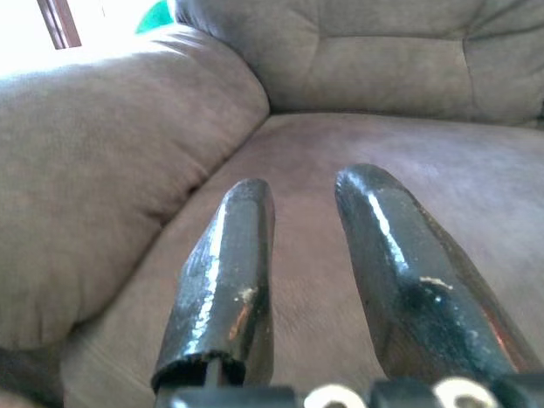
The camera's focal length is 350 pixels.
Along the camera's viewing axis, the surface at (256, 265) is 60 millimetres out.
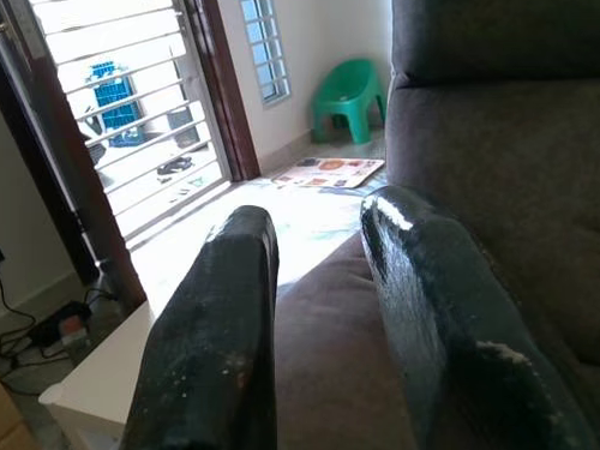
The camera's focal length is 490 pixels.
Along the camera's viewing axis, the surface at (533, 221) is 569 millimetres out.
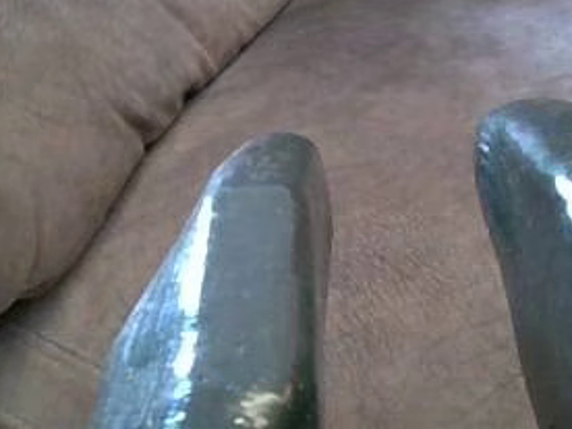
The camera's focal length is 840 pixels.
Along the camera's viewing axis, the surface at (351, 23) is 556 millimetres out.
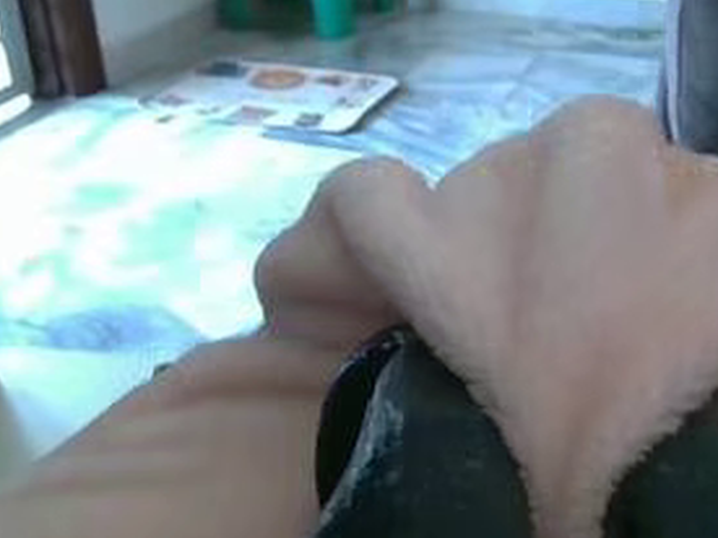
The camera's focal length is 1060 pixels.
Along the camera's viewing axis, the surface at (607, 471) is 66 millimetres out.
